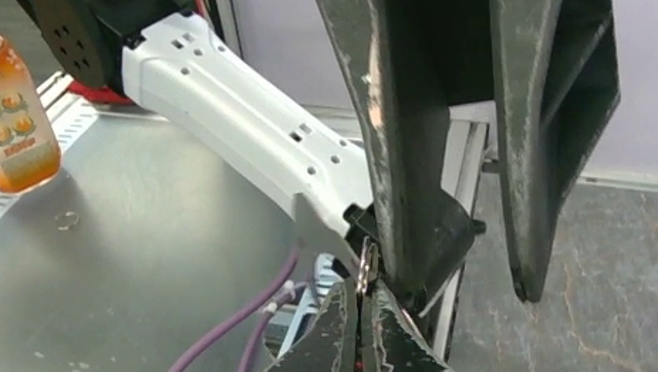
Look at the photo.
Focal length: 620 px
pixel (101,337) or pixel (171,171) nearer to camera
pixel (101,337)
how far apart pixel (516,236) and pixel (93,365)
~44.6 centimetres
what is distance of pixel (516,236) to the camera
~12.8 centimetres
